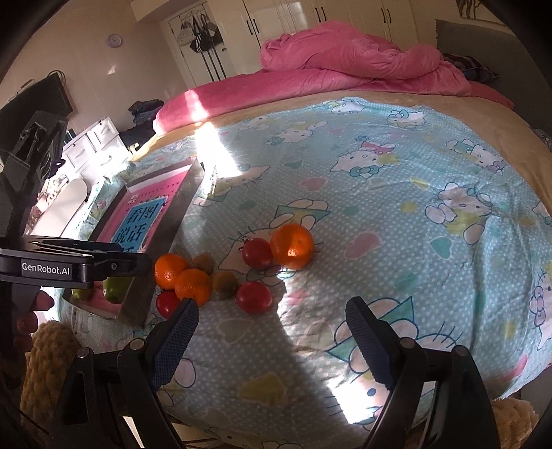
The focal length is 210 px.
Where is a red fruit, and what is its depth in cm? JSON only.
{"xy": [254, 298], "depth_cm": 17.0}
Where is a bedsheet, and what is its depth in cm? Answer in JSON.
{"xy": [422, 223], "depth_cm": 17.5}
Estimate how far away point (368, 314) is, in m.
0.090
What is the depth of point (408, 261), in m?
0.158
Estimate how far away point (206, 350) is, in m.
0.164
